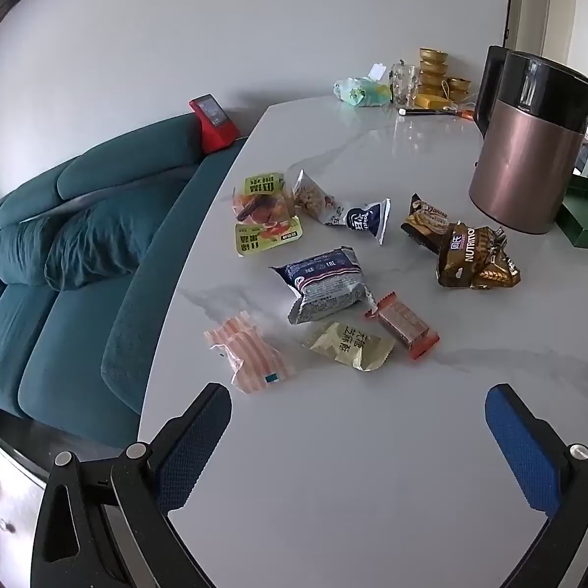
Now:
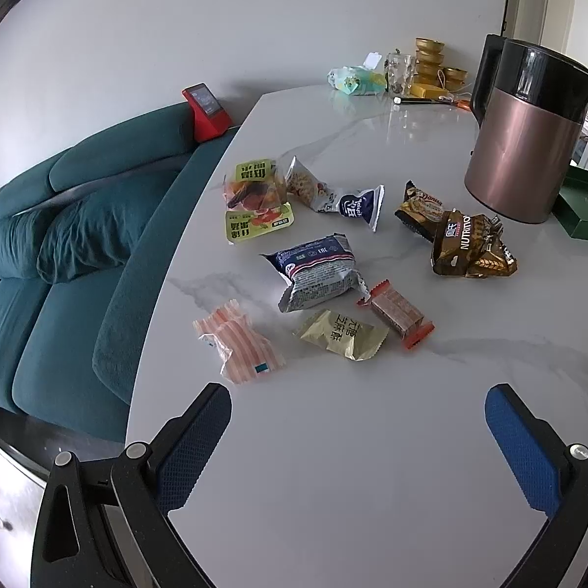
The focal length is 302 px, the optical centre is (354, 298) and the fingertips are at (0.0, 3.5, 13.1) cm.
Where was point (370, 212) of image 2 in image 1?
[376, 225]
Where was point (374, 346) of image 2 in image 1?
[381, 357]
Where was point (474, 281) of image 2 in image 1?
[478, 292]
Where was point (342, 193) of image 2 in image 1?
[349, 206]
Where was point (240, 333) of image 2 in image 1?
[251, 344]
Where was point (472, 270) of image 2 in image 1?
[476, 281]
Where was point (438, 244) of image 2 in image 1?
[444, 256]
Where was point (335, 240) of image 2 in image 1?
[342, 253]
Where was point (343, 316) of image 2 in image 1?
[350, 328]
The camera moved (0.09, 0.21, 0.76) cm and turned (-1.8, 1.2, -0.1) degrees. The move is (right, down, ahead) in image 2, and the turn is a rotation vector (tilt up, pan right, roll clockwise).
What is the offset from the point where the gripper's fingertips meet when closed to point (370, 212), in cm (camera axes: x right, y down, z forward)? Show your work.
In image 1: (376, 225)
Lens distortion: small
Without the rotation = (376, 225) rotated by (1.8, -1.2, 0.1) degrees = (370, 215)
Disparity in y = 215 - 212 = 3 px, too small to triangulate
Estimated depth ≈ 31.4 cm
Right of the camera ≈ 1.7 cm
Down from the camera ≈ -9.2 cm
Offset = (right, down, depth) - fingertips = (1.7, -9.2, 31.4) - (0.0, 3.5, 13.1) = (1.7, -12.7, 18.3) cm
Between the fingers? no
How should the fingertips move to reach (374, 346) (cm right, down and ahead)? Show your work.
In image 1: (381, 357)
Lens distortion: small
Without the rotation = (381, 357) rotated by (1.8, -1.2, 0.1) degrees = (374, 347)
Disparity in y = 347 - 346 = 1 px, too small to triangulate
Estimated depth ≈ 21.9 cm
Right of the camera = (x - centre x) * depth / focal length = (374 - 354) * 21.9 / 302 = 1.5 cm
Down from the camera = (y - centre y) * depth / focal length = (346 - 298) * 21.9 / 302 = 3.5 cm
Offset = (right, down, depth) - fingertips = (1.5, 3.5, 21.9) - (0.0, 3.5, 13.1) = (1.5, 0.0, 8.8) cm
Between the fingers? no
